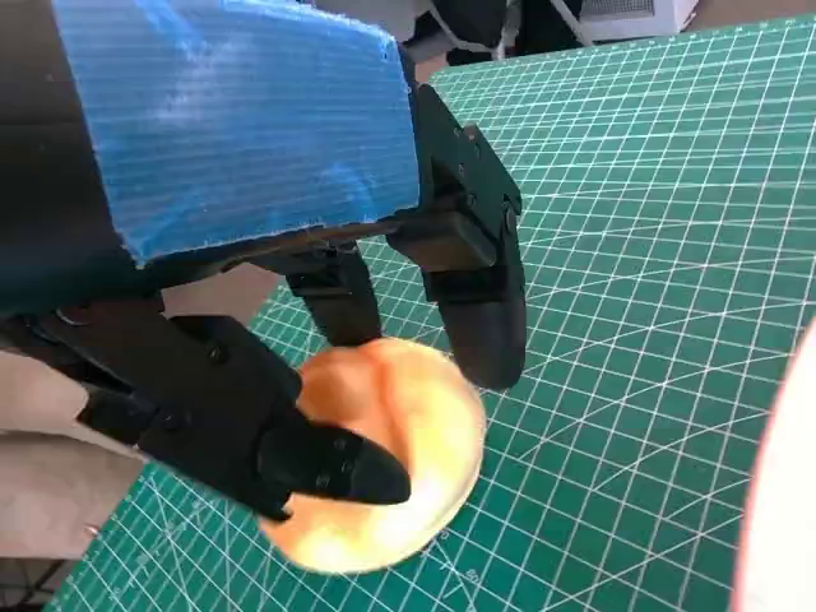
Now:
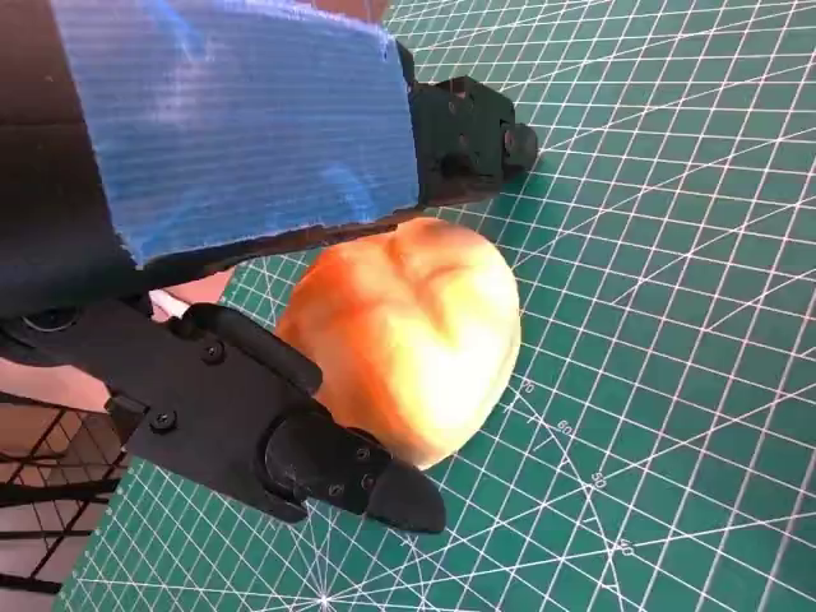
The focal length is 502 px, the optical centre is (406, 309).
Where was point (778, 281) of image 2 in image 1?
[649, 450]
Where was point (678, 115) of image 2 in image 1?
[579, 298]
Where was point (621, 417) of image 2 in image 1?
[520, 568]
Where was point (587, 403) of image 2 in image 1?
[493, 553]
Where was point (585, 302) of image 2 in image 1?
[497, 457]
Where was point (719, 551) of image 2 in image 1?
out of view
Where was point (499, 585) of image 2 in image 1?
out of view
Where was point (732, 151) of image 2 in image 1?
[617, 333]
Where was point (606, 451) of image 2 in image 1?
[506, 602]
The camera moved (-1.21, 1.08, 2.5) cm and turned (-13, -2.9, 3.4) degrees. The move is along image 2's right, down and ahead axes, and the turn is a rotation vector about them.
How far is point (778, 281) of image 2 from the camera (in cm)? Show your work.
Same point in image 1: (649, 450)
Lens distortion: small
Corrected for the turn = (649, 450) rotated by (13, 2.9, -3.4) degrees = (677, 320)
Shift in x = 677 - 778 = -101 px
Pixels from centre = 677 - 406 = 271 px
Depth = (focal length * move right - pixels from centre * move ahead) / shift = (502 * (-1.21) - 271 * 2.5) / (-101) = (-607.42 - 677.5) / (-101) = -1284.92 / (-101) = 12.7 cm
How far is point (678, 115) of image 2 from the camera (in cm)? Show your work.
Same point in image 1: (579, 298)
Lens distortion: small
Corrected for the turn = (579, 298) rotated by (13, 2.9, -3.4) degrees = (610, 168)
Shift in x = 610 - 678 = -68 px
Pixels from centre = 610 - 406 = 204 px
Depth = (focal length * move right - pixels from centre * move ahead) / shift = (502 * (-1.21) - 204 * 2.5) / (-68) = (-607.42 - 510) / (-68) = -1117.42 / (-68) = 16.4 cm
